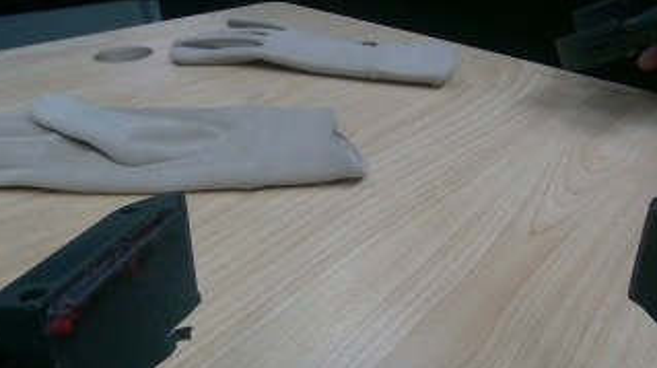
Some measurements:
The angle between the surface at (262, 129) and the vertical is 83 degrees.
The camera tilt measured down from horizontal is 33 degrees.
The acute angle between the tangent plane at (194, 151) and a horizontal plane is 32 degrees.
